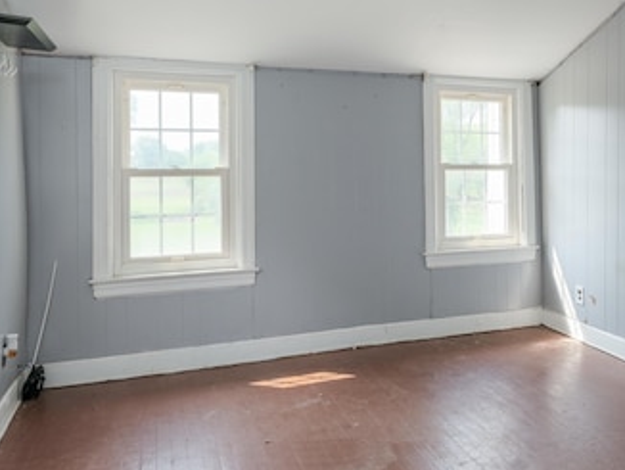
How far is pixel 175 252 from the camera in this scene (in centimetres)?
449

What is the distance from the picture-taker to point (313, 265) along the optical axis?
4.69 m

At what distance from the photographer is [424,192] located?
4.90m

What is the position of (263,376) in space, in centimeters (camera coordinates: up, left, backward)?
(-93, 30, -423)

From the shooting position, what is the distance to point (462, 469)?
9.08 ft

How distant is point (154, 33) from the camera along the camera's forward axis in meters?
4.01

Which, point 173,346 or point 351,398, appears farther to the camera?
point 173,346

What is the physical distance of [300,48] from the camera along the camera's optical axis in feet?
14.1

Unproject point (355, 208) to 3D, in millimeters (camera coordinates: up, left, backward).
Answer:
(204, -347, -4750)

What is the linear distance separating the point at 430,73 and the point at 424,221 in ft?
3.81

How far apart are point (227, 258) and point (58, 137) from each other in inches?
51.6

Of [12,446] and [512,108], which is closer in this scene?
[12,446]

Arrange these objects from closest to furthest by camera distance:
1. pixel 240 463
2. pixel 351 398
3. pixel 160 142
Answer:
1. pixel 240 463
2. pixel 351 398
3. pixel 160 142

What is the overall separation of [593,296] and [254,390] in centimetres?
256

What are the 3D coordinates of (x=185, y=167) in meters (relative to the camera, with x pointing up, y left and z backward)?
(0.46, 0.84, -4.45)

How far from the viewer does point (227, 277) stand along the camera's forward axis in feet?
14.8

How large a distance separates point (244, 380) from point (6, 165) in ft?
6.09

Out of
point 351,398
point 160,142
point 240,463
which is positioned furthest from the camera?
point 160,142

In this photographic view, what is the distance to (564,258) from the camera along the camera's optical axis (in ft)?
15.9

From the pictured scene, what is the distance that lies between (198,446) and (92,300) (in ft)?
4.96

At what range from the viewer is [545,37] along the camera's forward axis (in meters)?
4.33

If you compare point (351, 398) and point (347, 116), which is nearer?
point (351, 398)

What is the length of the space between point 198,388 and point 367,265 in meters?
1.52
